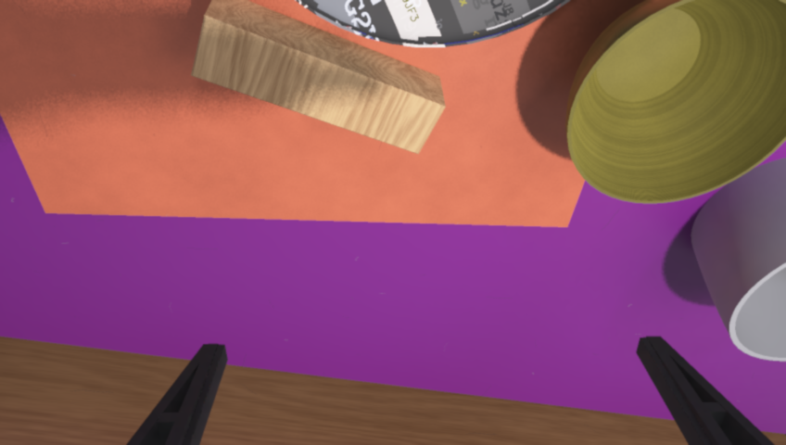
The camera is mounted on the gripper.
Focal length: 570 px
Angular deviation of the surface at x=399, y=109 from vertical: 90°
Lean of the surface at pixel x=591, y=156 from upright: 23°
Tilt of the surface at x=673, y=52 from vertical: 90°
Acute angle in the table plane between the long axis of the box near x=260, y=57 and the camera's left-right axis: 24°
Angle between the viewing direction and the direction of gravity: 43°
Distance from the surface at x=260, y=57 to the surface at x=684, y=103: 8.9 inches
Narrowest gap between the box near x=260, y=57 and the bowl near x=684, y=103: 2.3 inches
